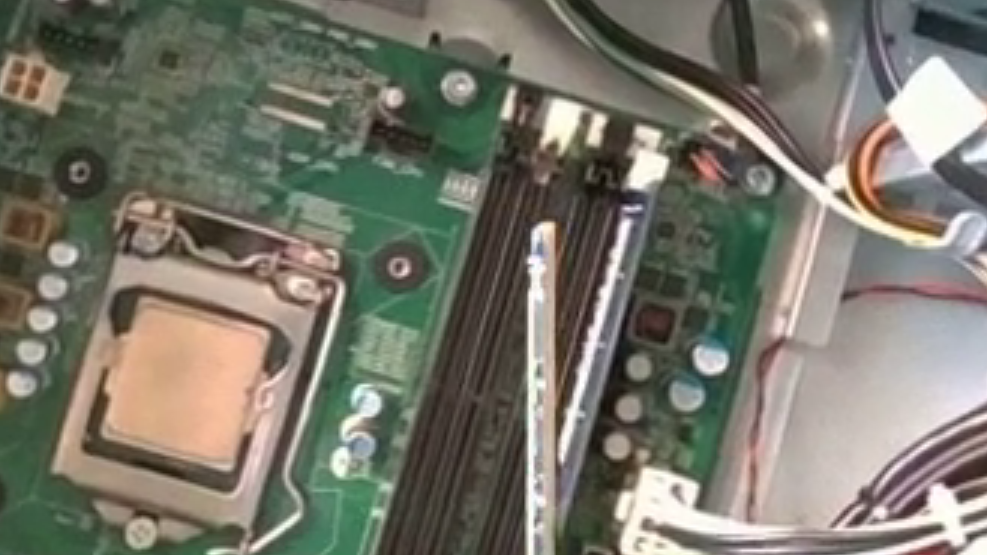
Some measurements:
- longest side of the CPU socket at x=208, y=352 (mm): 72
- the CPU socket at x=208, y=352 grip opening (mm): 49
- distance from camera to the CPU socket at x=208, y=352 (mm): 262
